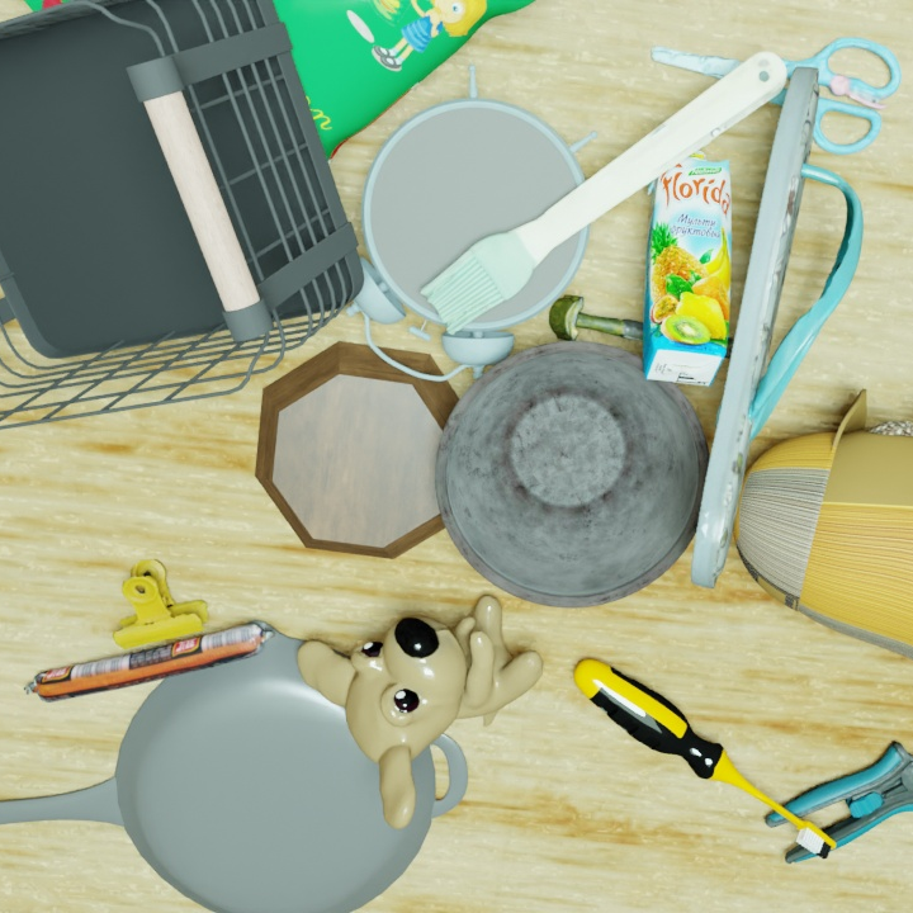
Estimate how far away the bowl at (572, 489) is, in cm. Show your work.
Edge pixels: (434, 473), (705, 473)
Actual size across the view ~ 15.0 cm
Apparent size = 705 - 434 = 271 px
Focal length ~ 1160 px
Depth = focal length * actual size / apparent size = 1160 * 15.0 / 271 = 64.2 cm
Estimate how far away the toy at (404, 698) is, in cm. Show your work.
Edge pixels: (361, 752), (536, 651)
Actual size across the view ~ 11.4 cm
Apparent size = sqrt((536 - 361)**2 + (752 - 651)**2) = 202 px
Depth = focal length * actual size / apparent size = 1160 * 11.4 / 202 = 65.5 cm
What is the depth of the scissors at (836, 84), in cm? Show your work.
Edge pixels: (654, 47), (854, 153)
Actual size across the view ~ 12.2 cm
Apparent size = sqrt((854 - 654)**2 + (153 - 47)**2) = 226 px
Depth = focal length * actual size / apparent size = 1160 * 12.2 / 226 = 62.6 cm
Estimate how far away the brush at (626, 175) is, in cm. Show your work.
Edge pixels: (435, 310), (787, 71)
Actual size across the view ~ 21.7 cm
Apparent size = sqrt((787 - 435)**2 + (310 - 71)**2) = 425 px
Depth = focal length * actual size / apparent size = 1160 * 21.7 / 425 = 59.2 cm
